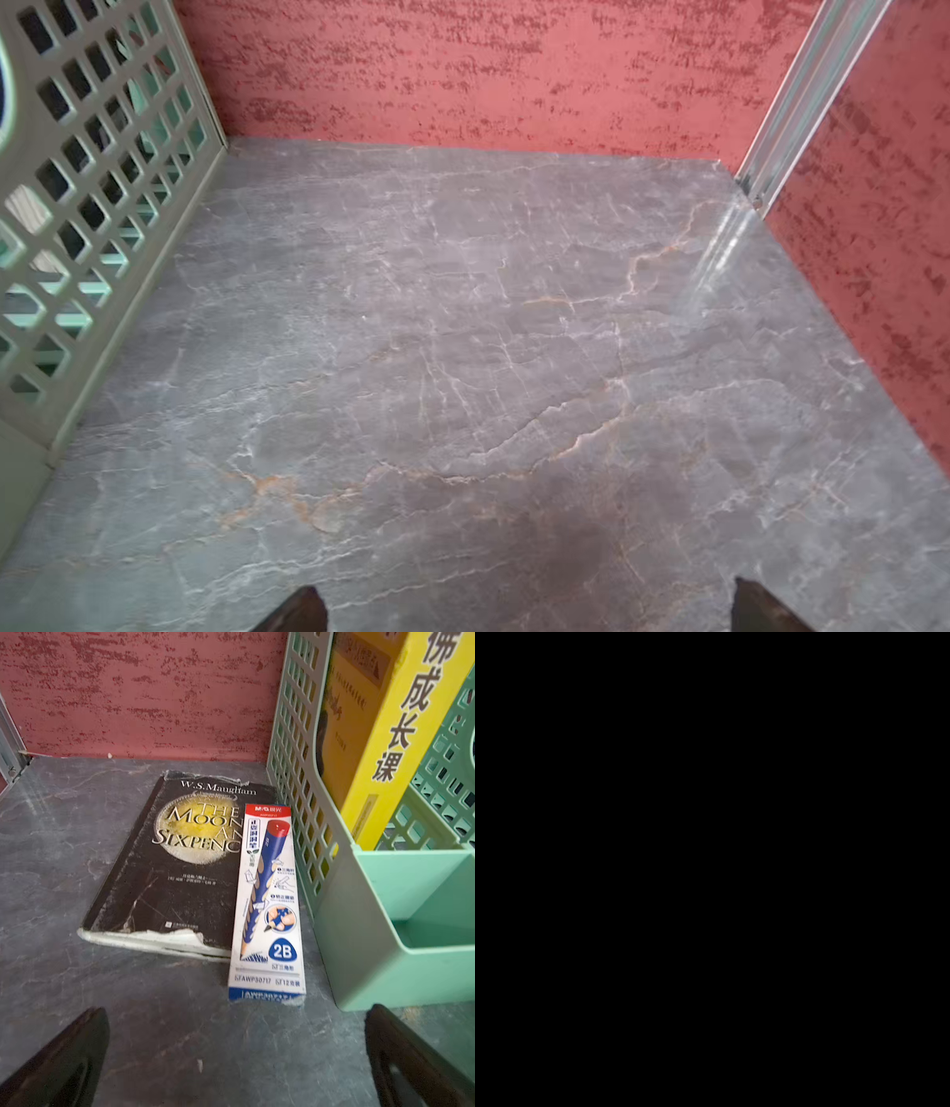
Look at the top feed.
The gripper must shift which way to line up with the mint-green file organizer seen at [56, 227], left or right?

left

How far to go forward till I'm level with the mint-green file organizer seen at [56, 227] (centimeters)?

13.0cm

